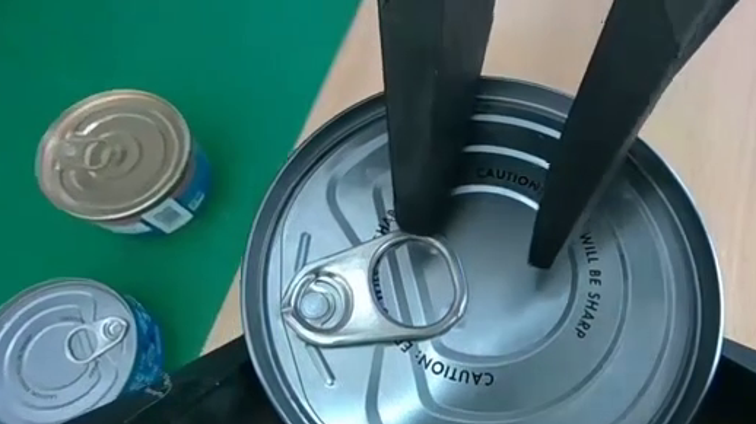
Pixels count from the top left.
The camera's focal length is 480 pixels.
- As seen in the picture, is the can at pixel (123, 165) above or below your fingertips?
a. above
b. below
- a
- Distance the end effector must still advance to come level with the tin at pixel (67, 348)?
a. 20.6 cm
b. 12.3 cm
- b
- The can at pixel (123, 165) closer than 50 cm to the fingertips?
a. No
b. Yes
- b
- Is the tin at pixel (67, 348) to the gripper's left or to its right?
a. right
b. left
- b
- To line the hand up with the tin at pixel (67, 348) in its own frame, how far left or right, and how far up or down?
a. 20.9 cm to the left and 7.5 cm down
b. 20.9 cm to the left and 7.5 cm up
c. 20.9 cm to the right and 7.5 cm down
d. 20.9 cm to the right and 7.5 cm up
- a
